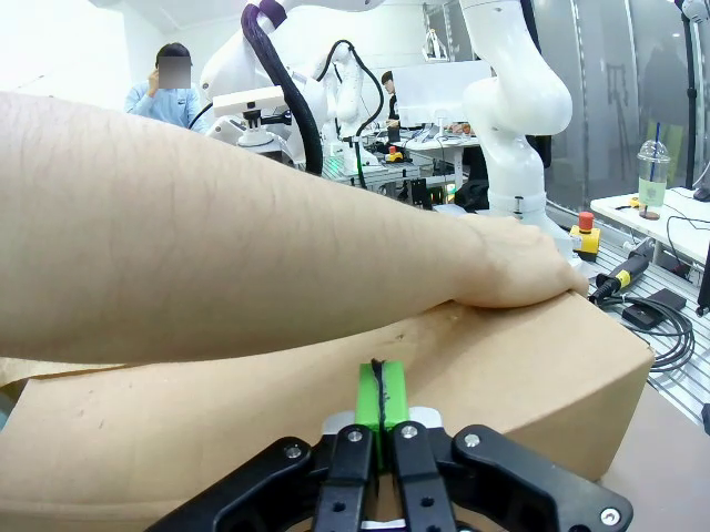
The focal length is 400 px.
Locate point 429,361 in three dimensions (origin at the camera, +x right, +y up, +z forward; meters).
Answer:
(0.038, -0.045, 0.191)

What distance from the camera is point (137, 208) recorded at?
0.098 m

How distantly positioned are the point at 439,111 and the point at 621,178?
5.775ft

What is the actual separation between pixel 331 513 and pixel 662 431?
0.930ft

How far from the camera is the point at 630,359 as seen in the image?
0.161m

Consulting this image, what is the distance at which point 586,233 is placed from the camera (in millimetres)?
794

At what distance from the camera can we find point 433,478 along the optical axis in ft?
0.277

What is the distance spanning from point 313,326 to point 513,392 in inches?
3.68

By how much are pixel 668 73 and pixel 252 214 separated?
3019mm

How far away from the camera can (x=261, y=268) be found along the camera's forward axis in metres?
0.122

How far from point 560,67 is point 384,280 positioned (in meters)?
3.796

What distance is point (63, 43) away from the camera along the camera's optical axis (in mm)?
2580

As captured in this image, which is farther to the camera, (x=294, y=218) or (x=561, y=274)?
(x=561, y=274)

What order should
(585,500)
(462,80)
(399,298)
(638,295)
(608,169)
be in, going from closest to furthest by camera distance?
(585,500), (399,298), (638,295), (462,80), (608,169)

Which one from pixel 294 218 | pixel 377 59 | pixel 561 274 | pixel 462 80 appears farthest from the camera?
pixel 377 59

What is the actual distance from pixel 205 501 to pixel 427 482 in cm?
5.2

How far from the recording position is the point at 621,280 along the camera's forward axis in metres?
0.626

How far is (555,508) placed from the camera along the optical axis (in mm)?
70

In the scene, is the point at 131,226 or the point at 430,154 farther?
the point at 430,154

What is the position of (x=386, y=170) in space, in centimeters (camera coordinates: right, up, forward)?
(19.6, 55.8, 219.1)

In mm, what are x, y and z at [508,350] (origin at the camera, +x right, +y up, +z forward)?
(79, -41, 188)

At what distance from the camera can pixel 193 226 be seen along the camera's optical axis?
10.8 cm
